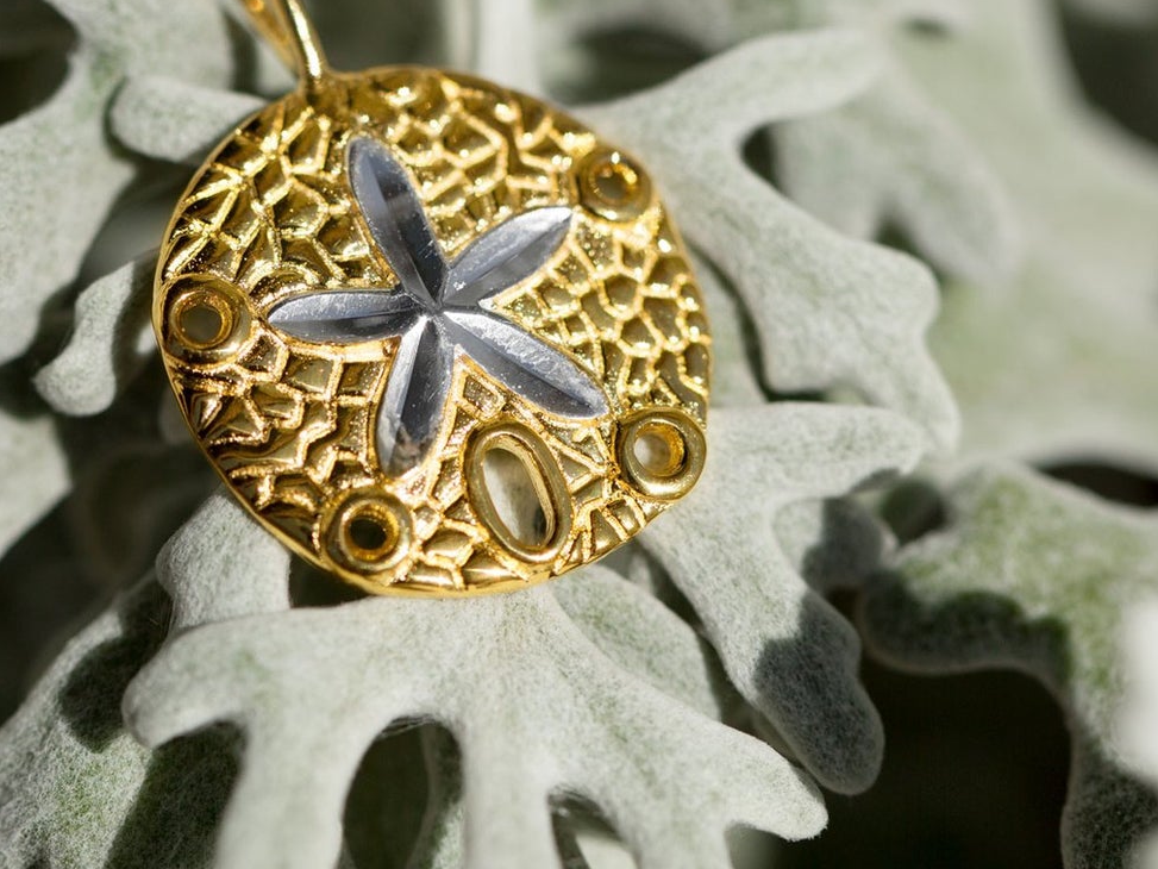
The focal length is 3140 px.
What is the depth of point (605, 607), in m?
0.120
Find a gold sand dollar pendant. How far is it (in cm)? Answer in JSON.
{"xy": [427, 320], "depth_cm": 11.9}
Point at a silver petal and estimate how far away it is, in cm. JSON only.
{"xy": [396, 219], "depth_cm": 12.1}
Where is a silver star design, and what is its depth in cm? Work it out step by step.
Pixel: (439, 308)
Edges: (346, 150), (570, 419)
Apparent size = sqrt((570 - 346)^2 + (419 - 150)^2) = 350 px
Physical size ≈ 1.3 cm
Distance = focal length * physical size / apparent size = 3140 * 1.3 / 350 = 11.7 cm
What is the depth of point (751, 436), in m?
0.121
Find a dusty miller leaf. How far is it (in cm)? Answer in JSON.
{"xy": [37, 155], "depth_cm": 12.2}
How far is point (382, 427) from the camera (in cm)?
11.8
